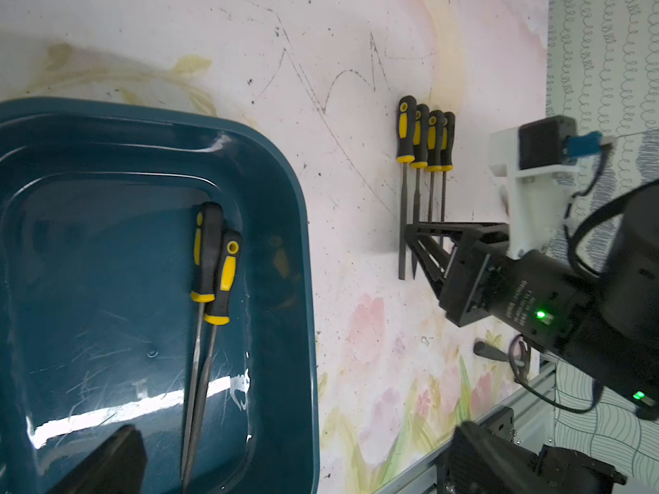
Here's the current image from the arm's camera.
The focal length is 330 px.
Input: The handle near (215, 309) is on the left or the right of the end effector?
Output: Left
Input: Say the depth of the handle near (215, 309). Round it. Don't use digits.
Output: Twenty-two centimetres
